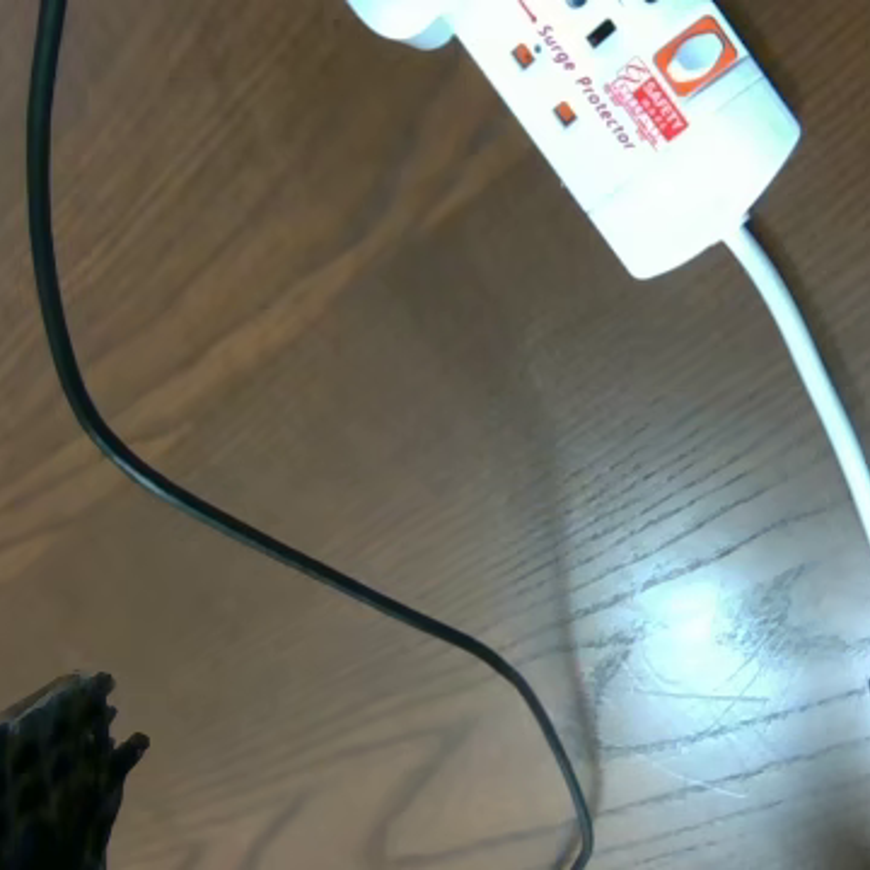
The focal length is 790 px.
Question: The white adapter @ 627,76 on the left side of the tool?
A: No
B: Yes
Answer: A

Question: What advance is still needed to bring the fingertips level with the white adapter @ 627,76?
A: 27.2 cm
B: 18.7 cm
C: 39.4 cm
Answer: B

